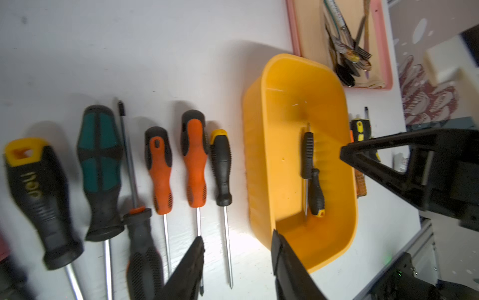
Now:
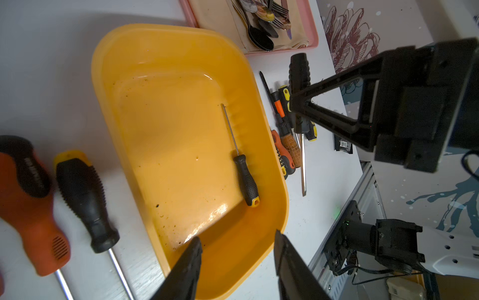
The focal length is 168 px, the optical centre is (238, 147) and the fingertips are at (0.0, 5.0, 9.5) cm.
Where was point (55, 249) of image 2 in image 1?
[203, 192]
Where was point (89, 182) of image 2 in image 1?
[228, 154]
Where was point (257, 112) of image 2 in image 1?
[340, 136]
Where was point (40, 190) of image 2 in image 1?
[206, 149]
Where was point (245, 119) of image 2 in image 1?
[328, 139]
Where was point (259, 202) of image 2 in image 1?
[325, 214]
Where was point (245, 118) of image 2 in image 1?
[328, 138]
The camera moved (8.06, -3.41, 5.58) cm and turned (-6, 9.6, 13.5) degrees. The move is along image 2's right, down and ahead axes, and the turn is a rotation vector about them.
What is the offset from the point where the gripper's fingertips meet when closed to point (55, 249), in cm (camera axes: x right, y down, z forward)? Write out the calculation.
In image 1: (203, 192)
Lens distortion: small
With the camera's turn undone = (203, 192) rotated by (6, -9.6, -13.5) degrees = (184, 186)
Disparity in x = 184 - 55 = 129 px
Pixels from centre = 184 - 238 = -54 px
Depth = (focal length * move right - pixels from centre * move ahead) / disparity = (168 * 8.06 - (-54) * 5.58) / 129 = (1354.08 - (-301.32)) / 129 = 1655.4 / 129 = 12.8 cm
Right of the camera ≈ -14.0 cm
Down from the camera ≈ 7.3 cm
From the fingertips = (right, down, depth) - fingertips = (-14.0, 7.3, 12.8) - (0.0, 5.0, 9.5) = (-14.0, 2.3, 3.3) cm
If I closed now, would that point be between the fingertips? no
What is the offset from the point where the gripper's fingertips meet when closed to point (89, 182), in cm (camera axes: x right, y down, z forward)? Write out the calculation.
In image 1: (228, 154)
Lens distortion: small
With the camera's turn undone = (228, 154) rotated by (6, -9.6, -13.5) degrees = (199, 142)
Disparity in x = 199 - 89 = 110 px
Pixels from centre = 199 - 238 = -39 px
Depth = (focal length * move right - pixels from centre * move ahead) / disparity = (168 * 8.06 - (-39) * 5.58) / 110 = (1354.08 - (-217.62)) / 110 = 1571.7 / 110 = 14.3 cm
Right of the camera ≈ -12.7 cm
Down from the camera ≈ 2.8 cm
From the fingertips = (right, down, depth) - fingertips = (-12.7, 2.8, 14.3) - (0.0, 5.0, 9.5) = (-12.7, -2.2, 4.8) cm
If I closed now, would that point be between the fingertips? no
